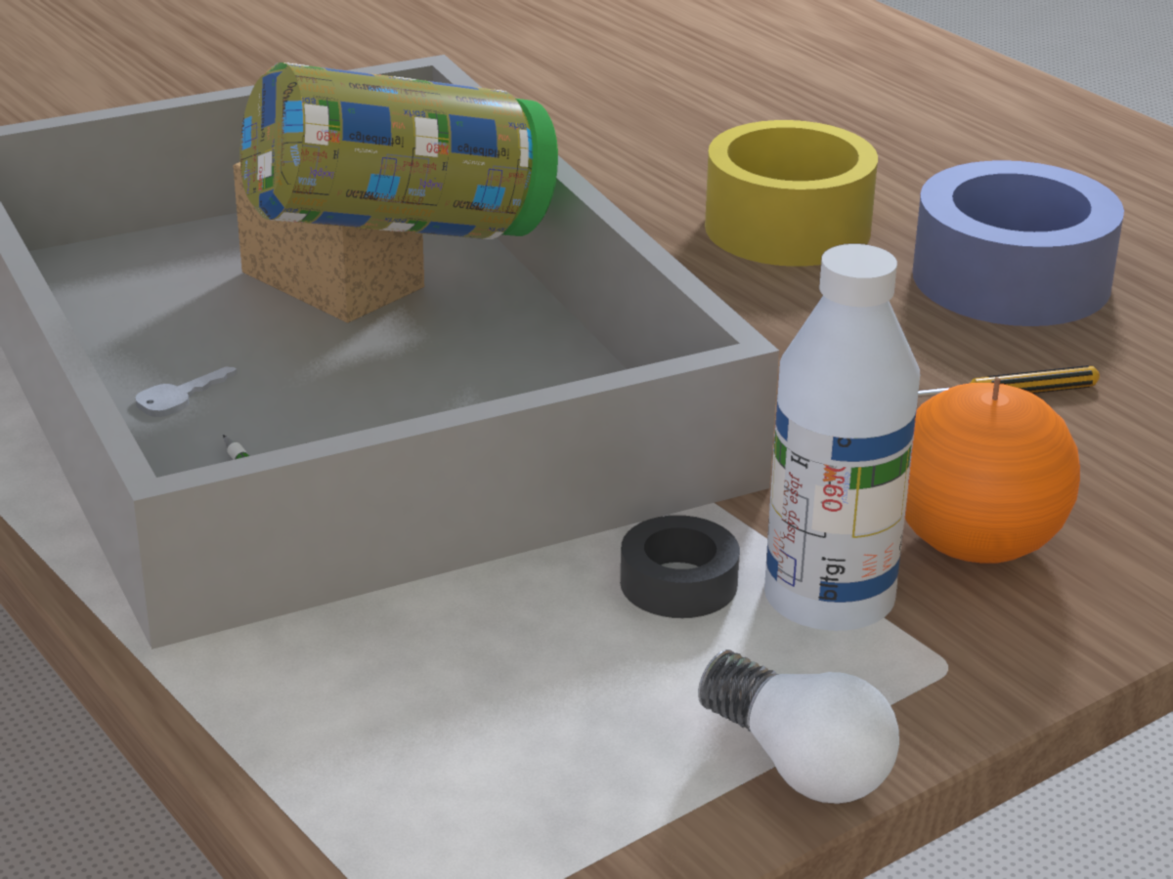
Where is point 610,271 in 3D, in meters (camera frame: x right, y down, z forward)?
(0.012, -0.087, 1.081)

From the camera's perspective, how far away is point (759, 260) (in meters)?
1.20

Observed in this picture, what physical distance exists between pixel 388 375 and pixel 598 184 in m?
0.27

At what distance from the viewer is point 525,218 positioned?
3.582ft

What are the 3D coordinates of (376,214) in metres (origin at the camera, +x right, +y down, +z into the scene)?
(-0.105, -0.113, 1.053)

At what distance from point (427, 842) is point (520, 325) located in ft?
1.31

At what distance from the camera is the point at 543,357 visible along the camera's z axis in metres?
1.10

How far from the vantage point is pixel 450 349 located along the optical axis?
1.11 metres

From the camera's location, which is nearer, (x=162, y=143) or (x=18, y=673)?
(x=162, y=143)

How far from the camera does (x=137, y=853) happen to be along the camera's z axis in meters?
1.81

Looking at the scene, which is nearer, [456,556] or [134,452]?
[134,452]

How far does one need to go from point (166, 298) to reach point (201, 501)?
1.026 ft

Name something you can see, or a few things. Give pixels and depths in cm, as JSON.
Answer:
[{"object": "bottle", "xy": [843, 450], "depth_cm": 85.8}]

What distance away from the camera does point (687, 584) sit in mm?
902

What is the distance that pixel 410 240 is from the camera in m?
1.14

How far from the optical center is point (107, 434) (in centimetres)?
89.2

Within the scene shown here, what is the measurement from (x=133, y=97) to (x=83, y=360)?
1.633 ft
